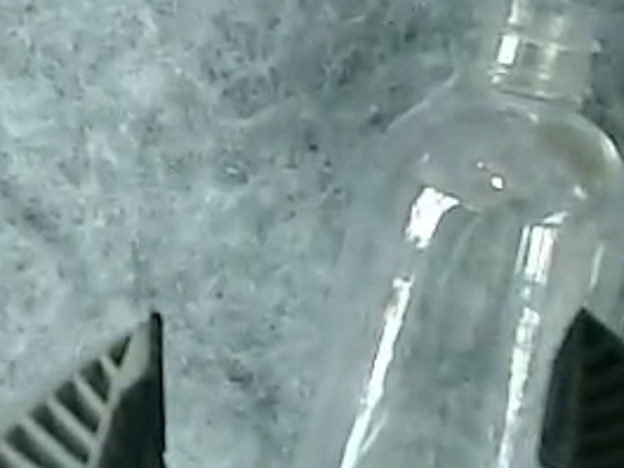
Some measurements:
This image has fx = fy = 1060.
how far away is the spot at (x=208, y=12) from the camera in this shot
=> Around 17.2 cm
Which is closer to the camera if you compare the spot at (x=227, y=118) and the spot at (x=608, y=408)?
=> The spot at (x=608, y=408)
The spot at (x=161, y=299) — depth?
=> Around 17.6 cm
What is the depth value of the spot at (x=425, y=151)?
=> Around 17.1 cm
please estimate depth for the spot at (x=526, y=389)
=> Around 17.0 cm
